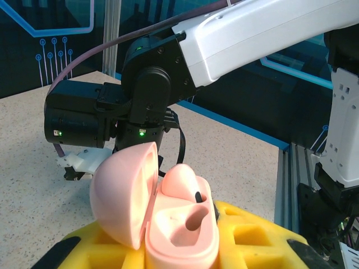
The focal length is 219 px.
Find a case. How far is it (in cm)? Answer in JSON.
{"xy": [182, 229], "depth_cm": 6.6}
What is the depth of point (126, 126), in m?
0.234
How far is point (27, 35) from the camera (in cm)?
55.3
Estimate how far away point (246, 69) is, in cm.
68.3
